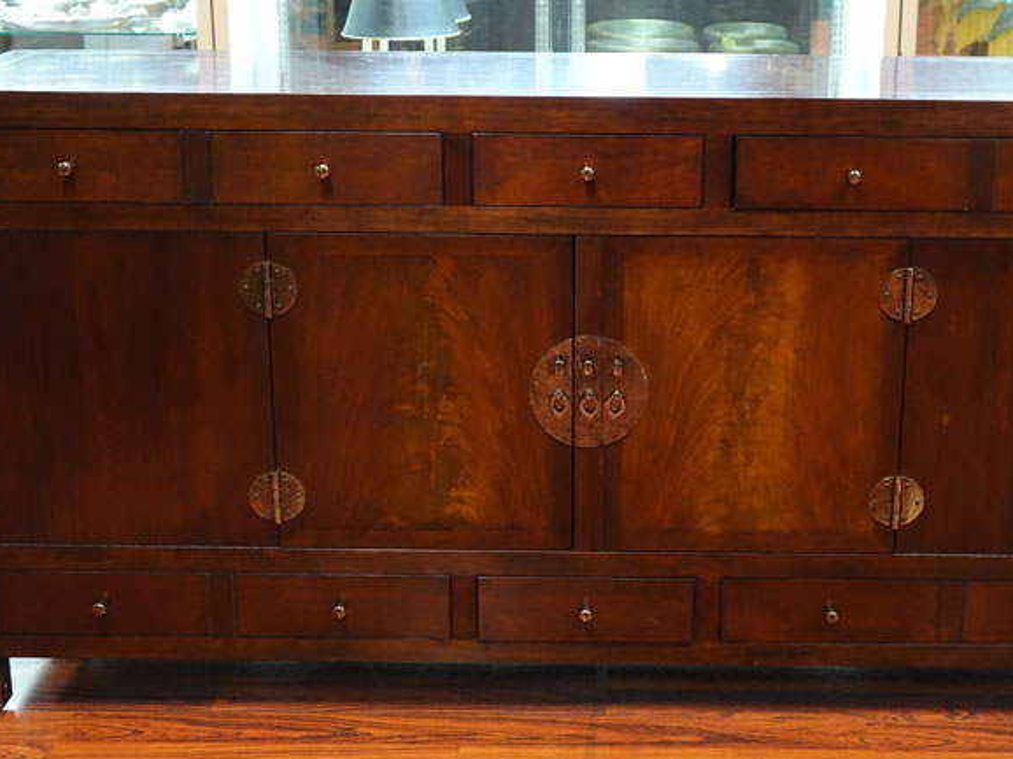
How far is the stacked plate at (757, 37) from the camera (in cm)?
435.9
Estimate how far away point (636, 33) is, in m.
4.328
